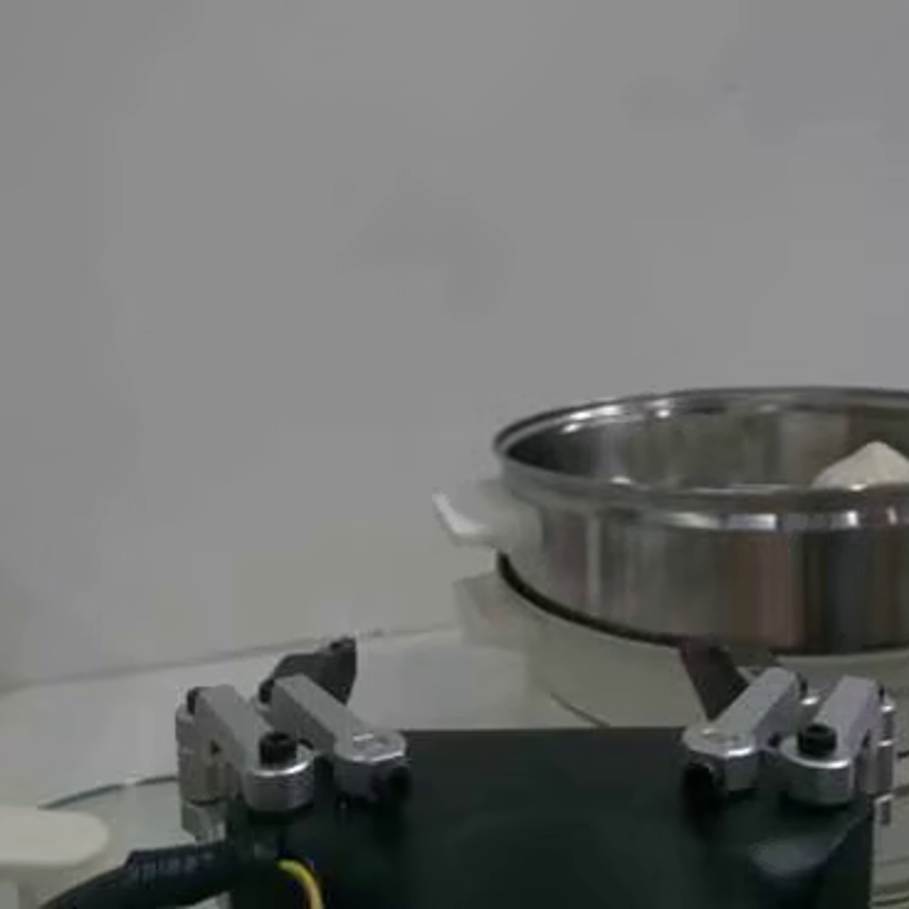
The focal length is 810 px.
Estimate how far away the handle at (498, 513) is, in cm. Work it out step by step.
Physical span ≈ 4.3 cm
Opposite edges: (447, 530), (527, 505)
Apparent span = √((527 − 447)² + (530 − 505)²) = 84 px
Depth = focal length × physical span / apparent span = 810 × 4.3 / 84 = 41.5 cm
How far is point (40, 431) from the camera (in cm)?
66.1
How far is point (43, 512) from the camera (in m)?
0.677
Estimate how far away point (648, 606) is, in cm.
36.7
